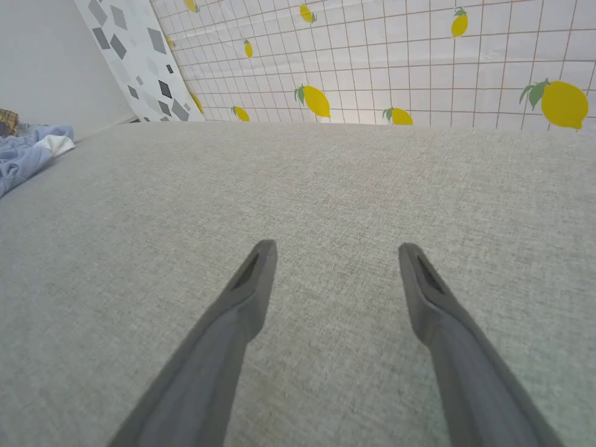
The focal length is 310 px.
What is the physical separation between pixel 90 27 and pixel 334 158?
160.2cm

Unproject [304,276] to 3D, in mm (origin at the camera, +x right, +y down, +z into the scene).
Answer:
(3, 24, 142)

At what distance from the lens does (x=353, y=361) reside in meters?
0.106

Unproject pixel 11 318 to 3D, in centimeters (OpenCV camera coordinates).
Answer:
(-15.7, 5.2, 17.6)

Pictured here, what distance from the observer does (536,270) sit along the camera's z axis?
0.112 m

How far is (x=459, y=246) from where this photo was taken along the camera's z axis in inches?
5.20

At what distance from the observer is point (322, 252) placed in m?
0.151

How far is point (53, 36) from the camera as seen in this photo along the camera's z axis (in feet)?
4.479

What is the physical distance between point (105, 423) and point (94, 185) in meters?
0.257

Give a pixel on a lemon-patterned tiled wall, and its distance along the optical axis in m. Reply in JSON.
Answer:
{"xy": [426, 69], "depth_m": 0.655}

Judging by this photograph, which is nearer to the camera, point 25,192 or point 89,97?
point 25,192

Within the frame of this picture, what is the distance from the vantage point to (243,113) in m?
1.110

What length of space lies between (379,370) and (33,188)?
0.415 m

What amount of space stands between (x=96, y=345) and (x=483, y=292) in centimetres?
16.7

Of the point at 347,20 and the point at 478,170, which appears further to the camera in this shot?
the point at 347,20

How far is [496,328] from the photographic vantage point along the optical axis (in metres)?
0.100

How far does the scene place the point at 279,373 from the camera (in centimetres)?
11.0

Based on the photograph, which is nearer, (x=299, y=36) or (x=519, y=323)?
(x=519, y=323)
